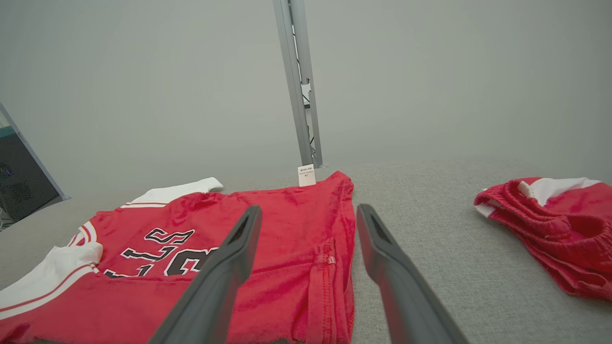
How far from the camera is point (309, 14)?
59.0cm

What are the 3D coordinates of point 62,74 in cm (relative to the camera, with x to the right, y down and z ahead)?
(-75.7, -35.9, 69.8)

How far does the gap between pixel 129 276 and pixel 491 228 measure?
40.0 centimetres

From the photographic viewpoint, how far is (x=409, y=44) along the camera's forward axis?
0.593m

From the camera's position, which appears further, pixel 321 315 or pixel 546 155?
pixel 546 155

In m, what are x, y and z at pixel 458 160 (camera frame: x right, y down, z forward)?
(0.268, -0.052, 0.409)

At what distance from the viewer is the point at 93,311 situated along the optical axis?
0.670ft

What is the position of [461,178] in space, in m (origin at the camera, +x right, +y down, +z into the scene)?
(0.235, -0.017, 0.352)

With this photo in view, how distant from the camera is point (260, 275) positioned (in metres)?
0.215

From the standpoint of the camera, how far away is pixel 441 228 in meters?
0.260

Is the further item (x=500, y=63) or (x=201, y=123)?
(x=201, y=123)

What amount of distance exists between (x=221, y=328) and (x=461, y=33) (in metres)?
0.775

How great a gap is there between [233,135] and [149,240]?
1.674 feet

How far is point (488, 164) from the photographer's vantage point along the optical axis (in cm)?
38.5

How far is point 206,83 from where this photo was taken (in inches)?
26.99

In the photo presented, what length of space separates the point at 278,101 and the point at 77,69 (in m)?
0.625

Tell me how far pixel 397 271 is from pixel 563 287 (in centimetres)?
22.2

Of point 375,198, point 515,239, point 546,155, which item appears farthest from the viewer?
point 546,155

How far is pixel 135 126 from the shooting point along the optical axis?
30.08 inches

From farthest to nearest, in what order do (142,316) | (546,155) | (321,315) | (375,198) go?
(546,155) > (375,198) > (142,316) > (321,315)

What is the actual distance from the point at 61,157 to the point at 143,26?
604 millimetres

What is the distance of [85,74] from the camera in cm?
69.4

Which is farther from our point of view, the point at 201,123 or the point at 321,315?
the point at 201,123
